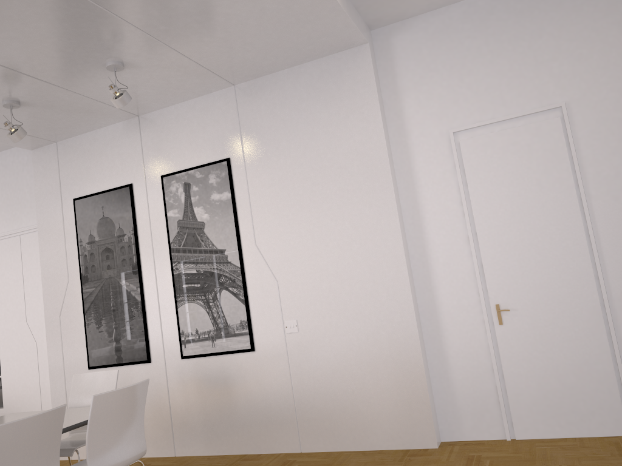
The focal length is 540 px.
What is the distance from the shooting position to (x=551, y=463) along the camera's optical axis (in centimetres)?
348

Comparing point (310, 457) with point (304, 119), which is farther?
point (304, 119)

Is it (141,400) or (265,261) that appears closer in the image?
(141,400)

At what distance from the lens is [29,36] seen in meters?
3.70

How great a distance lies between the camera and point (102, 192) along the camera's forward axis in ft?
18.2

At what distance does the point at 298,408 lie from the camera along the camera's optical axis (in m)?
4.58

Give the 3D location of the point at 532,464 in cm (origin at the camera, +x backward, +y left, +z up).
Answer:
(-352, -145, -159)

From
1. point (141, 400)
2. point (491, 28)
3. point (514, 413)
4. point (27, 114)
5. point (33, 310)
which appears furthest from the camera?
point (33, 310)

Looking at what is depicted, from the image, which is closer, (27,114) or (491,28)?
(491,28)

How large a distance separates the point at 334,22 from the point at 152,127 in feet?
7.35

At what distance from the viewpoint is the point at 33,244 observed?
6109 millimetres

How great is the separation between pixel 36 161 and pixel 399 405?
15.1 ft

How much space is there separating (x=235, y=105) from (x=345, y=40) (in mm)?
1212

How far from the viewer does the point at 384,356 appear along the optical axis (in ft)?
14.2

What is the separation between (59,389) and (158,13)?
4.03 metres

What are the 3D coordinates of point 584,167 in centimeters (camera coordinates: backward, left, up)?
(-402, -204, 40)

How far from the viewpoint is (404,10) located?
447 cm

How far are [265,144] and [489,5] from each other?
2.20 metres

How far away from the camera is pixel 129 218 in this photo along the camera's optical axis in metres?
5.38

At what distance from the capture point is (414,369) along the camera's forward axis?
423cm

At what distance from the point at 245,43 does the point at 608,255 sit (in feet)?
10.4

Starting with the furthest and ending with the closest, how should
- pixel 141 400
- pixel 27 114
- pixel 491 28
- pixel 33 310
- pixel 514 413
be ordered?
pixel 33 310
pixel 27 114
pixel 491 28
pixel 514 413
pixel 141 400

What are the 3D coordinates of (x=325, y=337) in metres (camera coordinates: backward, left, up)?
(-4.54, -0.12, -0.98)
